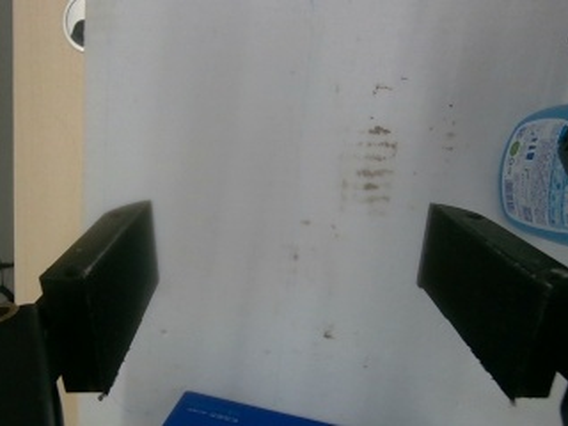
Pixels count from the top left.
Between the point at (536,114) and the point at (180,315), the object deeper in the scene is the point at (180,315).
Between the point at (544,386) and the bottle located at (544,181), the one that comes first in depth is the point at (544,386).
The estimated distance from the point at (544,386) to the bottle located at (544,181) is 21.6 centimetres.
The camera is separated from the point at (258,286) by 34.6 centimetres.
Relative to the camera, the point at (263,283) sits at a depth of 34.5 centimetres.
Along the camera's viewing axis, the point at (536,148) is 26.3 centimetres out.
